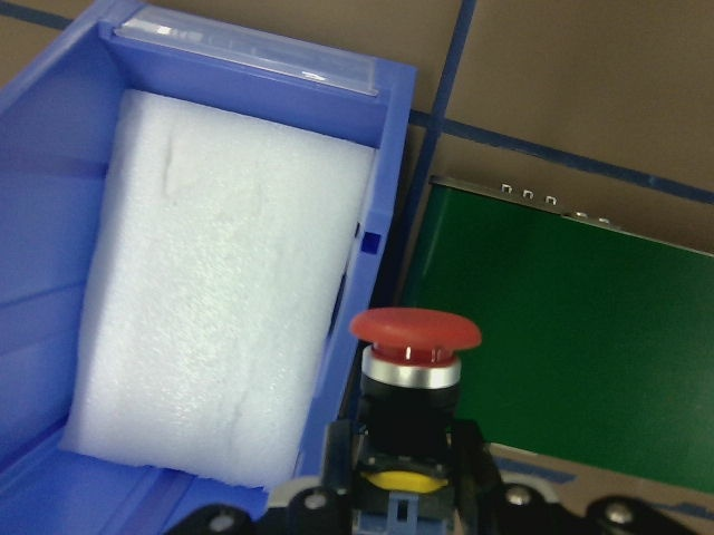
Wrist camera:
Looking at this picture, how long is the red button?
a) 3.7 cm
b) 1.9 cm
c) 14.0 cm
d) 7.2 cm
a)
